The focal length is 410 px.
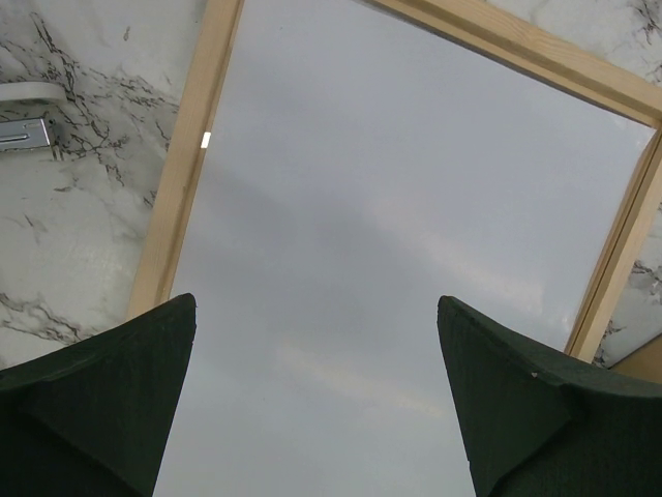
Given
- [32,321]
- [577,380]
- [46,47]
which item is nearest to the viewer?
[577,380]

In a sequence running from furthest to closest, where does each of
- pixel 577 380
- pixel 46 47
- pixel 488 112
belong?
1. pixel 488 112
2. pixel 46 47
3. pixel 577 380

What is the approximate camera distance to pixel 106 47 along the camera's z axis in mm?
230

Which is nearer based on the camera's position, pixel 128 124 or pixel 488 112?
pixel 128 124

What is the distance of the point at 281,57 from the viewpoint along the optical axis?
25.0cm

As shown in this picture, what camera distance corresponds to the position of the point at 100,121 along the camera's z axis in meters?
0.237

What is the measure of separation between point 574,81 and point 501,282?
0.509 feet

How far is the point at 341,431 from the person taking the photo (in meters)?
0.312

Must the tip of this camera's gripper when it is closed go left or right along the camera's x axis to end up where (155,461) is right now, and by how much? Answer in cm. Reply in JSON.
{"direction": "left", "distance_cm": 4.5}

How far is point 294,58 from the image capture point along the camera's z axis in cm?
25.1

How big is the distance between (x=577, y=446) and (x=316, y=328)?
233mm

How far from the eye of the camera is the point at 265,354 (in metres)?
0.287

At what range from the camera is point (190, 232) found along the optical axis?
0.260 meters

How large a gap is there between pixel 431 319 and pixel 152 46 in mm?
259

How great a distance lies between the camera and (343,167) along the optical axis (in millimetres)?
271

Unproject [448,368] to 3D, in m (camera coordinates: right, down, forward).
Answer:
(0.038, 0.039, 0.137)

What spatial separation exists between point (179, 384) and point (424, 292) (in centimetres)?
20.7

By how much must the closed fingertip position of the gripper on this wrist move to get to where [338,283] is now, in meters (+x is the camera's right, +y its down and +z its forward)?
(0.010, 0.002, 0.138)

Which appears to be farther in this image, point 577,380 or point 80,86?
point 80,86

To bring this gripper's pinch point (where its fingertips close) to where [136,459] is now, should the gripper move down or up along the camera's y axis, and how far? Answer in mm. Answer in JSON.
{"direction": "down", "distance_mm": 34}

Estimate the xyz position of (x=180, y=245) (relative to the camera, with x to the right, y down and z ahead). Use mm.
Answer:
(-99, -5, 260)

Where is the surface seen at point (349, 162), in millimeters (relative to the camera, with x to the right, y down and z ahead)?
(10, -61, 271)

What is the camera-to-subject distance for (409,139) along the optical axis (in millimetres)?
276

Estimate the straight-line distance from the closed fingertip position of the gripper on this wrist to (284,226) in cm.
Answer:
13.0

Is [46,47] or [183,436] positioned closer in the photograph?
[46,47]

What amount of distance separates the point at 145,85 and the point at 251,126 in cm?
6.5

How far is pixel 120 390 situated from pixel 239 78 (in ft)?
0.676
